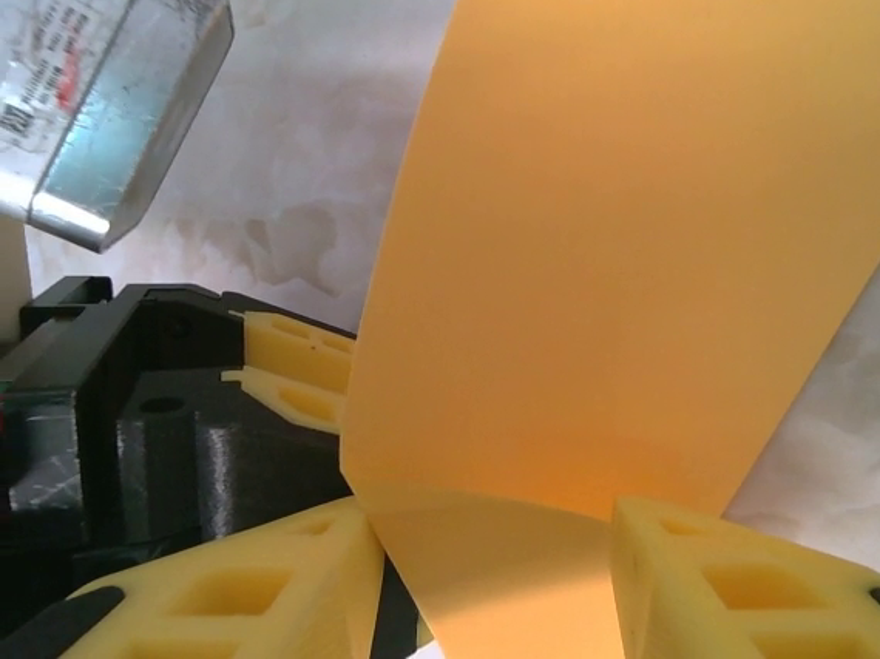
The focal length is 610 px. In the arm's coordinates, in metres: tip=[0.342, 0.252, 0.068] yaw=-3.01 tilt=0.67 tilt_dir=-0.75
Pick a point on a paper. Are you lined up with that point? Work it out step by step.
Paper: at (687, 122)
Spot straight below the gripper: (508, 518)
Error right in the picture ≈ 0.025 m
Error up in the picture ≈ 0.066 m
Picture right, in the arm's axes = (cos(yaw), sin(yaw)) = (cos(-3.01), sin(-3.01)) = (-0.991, -0.131)
Picture up, in the arm's axes = (-sin(yaw), cos(yaw)) = (0.131, -0.991)
Move = error right × picture right + error up × picture up = 0.025 × (-0.991, -0.131) + 0.066 × (0.131, -0.991) = (-0.016, -0.069) m
New position = tip + move = (0.342, 0.252) + (-0.016, -0.069) = (0.326, 0.183) m
Distance to move = √((-0.016)² + (-0.069)²) = 0.071 m
Lined up (within 0.02 m)? 0.071 ≥ 0.02, so no
